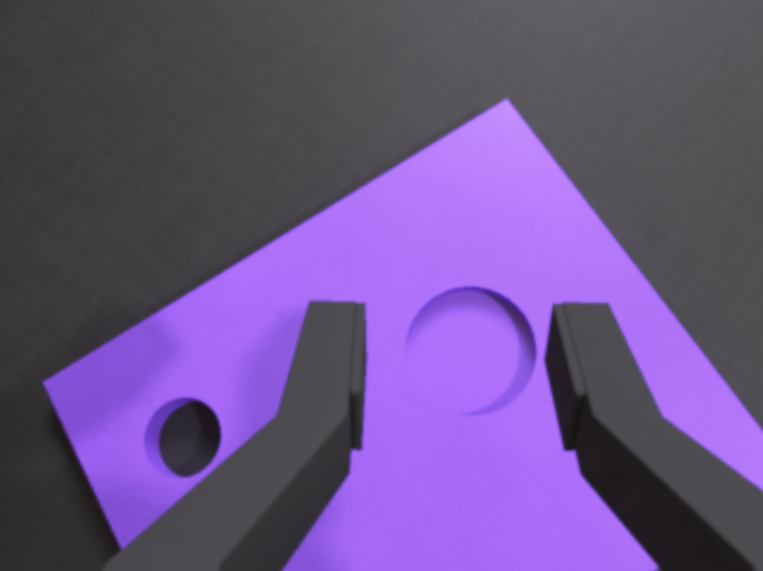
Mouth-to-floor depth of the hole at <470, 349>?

About 0.004 metres

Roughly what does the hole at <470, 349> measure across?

About 0.032 metres

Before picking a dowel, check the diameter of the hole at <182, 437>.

About 0.019 metres

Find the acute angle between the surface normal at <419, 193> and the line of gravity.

About 0°

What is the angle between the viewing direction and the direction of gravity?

About 16°

